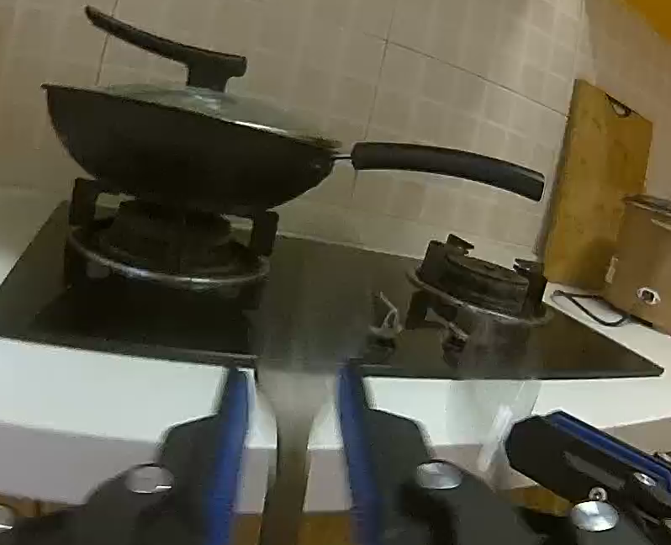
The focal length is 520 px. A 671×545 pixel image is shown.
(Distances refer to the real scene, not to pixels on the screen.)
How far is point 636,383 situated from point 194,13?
79.5cm

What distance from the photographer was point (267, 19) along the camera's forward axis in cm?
74.8

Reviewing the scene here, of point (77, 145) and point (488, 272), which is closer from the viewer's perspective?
point (77, 145)

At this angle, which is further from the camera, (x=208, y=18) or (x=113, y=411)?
(x=208, y=18)

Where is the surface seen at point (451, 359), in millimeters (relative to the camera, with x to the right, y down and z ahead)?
(104, 77, 447)

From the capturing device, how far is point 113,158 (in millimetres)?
406

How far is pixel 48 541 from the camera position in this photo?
63 mm

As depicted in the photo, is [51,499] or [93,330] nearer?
[51,499]

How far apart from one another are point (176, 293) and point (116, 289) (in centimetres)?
5.5

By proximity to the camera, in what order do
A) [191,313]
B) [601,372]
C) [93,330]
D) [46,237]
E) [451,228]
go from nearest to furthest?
1. [93,330]
2. [191,313]
3. [46,237]
4. [601,372]
5. [451,228]

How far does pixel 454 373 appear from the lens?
41.9cm

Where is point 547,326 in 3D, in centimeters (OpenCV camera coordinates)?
(28.4, 7.3, 64.8)

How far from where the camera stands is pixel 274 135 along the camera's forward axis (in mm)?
402

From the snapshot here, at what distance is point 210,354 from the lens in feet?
1.12

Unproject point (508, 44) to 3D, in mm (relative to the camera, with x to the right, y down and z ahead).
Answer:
(349, -444, 914)

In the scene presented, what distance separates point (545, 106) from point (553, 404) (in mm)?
779

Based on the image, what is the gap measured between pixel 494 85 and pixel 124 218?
0.75 meters

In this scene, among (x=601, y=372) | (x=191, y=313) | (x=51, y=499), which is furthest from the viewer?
(x=601, y=372)

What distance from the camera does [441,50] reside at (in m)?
0.87

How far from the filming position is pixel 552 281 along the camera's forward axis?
105.9 centimetres

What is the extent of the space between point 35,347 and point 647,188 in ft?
4.55

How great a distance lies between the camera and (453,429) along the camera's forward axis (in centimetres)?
33.3
